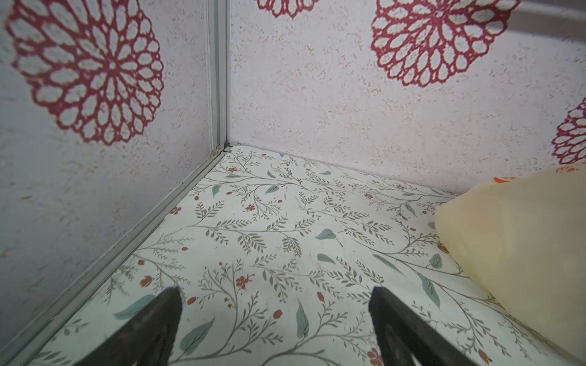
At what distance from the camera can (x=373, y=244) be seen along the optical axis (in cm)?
27.6

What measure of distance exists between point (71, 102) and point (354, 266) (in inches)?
13.82

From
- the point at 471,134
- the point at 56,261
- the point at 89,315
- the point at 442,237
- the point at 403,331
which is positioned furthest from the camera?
the point at 471,134

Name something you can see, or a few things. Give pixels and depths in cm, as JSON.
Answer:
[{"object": "bag", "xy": [513, 241], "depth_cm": 21.7}]

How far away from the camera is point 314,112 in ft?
1.459

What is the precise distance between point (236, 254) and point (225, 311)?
0.059m

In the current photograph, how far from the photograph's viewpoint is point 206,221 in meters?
0.275

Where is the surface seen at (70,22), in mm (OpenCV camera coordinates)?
(-199, -143, 196)

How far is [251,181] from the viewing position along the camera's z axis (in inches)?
14.09

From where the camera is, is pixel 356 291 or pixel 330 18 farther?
pixel 330 18

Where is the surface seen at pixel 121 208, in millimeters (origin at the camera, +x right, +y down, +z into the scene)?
(-223, 37, 292)

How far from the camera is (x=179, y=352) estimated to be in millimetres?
165

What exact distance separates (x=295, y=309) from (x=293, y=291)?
0.017 m

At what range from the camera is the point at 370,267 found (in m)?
0.248

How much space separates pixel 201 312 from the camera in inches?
7.44

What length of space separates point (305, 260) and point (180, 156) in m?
0.297

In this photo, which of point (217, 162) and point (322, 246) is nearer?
point (322, 246)

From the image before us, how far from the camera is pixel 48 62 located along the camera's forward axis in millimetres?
187
